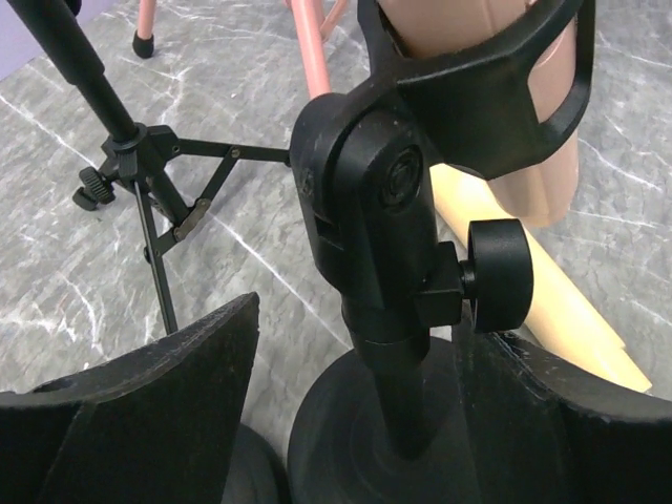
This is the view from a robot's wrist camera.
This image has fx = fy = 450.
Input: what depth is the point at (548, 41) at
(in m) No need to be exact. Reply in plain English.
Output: The point at (548, 41) sits about 0.08m away.
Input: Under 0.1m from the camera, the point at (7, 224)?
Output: no
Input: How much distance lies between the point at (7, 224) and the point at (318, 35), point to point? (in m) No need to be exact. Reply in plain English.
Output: Estimated: 0.28m.
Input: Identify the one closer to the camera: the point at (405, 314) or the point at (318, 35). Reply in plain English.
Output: The point at (405, 314) is closest.
